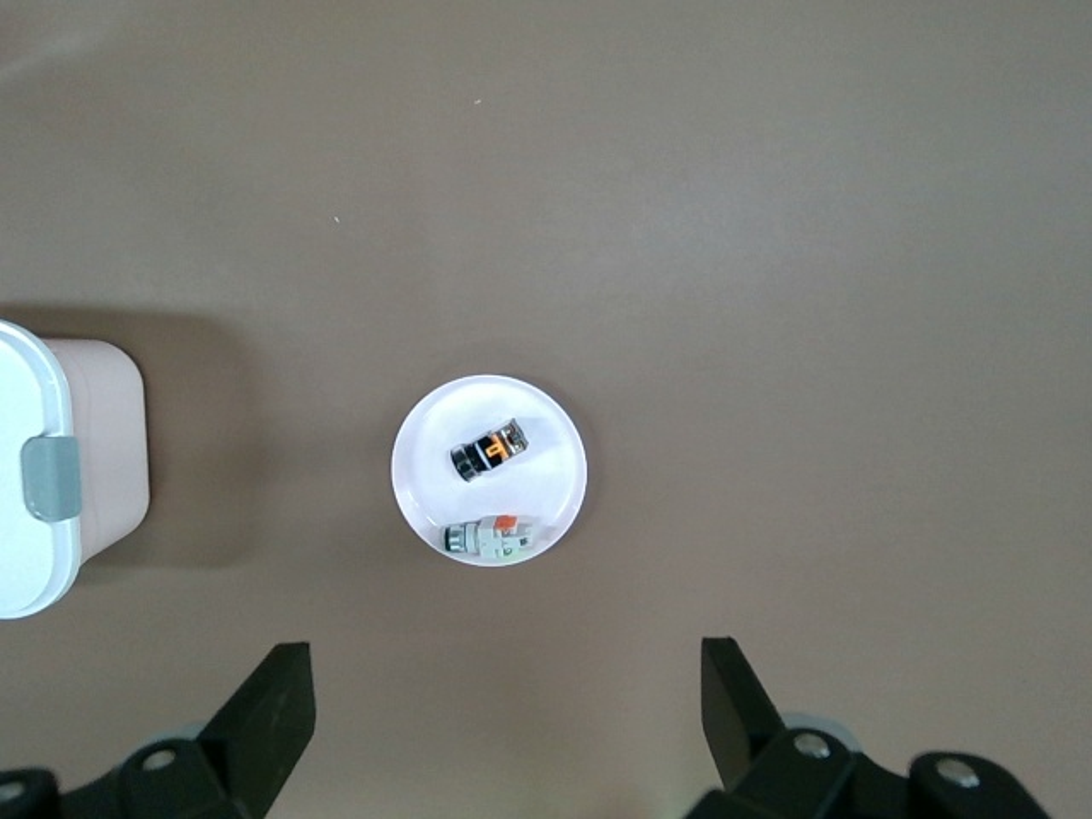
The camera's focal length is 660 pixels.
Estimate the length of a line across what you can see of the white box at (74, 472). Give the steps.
Real size: about 20.1 cm
Opposite edges: (74, 342), (74, 579)
Size in pixels = 579 - 342 = 237 px
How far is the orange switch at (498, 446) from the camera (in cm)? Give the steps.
Real size: about 6.7 cm
Opposite edges: (456, 466), (522, 435)
Size in pixels = sqrt((522 - 456)^2 + (466 - 435)^2) = 73 px
Distance from the camera = focal length * real size / size in pixels = 660 * 6.7 / 73 = 60.6 cm
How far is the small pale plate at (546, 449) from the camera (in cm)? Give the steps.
Real size: about 18.6 cm
Opposite edges: (391, 471), (587, 471)
Size in pixels = 587 - 391 = 196 px
Distance from the camera = focal length * real size / size in pixels = 660 * 18.6 / 196 = 62.6 cm
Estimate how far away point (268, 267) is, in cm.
62.2
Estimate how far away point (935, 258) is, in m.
0.59
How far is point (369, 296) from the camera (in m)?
0.62
